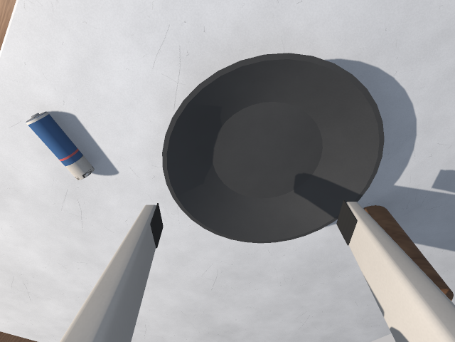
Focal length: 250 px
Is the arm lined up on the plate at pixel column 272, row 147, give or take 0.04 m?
yes
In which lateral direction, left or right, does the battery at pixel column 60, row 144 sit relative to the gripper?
left
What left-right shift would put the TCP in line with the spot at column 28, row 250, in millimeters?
left 211 mm
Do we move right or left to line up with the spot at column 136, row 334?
left
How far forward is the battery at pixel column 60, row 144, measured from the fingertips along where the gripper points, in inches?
about 2.1 in
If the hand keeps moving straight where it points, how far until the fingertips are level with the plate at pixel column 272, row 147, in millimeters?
about 62 mm
